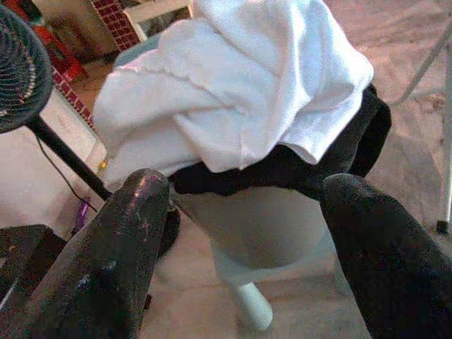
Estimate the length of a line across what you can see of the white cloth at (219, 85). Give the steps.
Actual size ≈ 26.0 cm
Endpoints: (98, 98), (372, 70)
Apparent size = √((372 - 98)² + (98 - 70)²) = 275 px
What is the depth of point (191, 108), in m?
0.23
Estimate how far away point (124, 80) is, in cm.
27.9
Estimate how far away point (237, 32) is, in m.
0.21
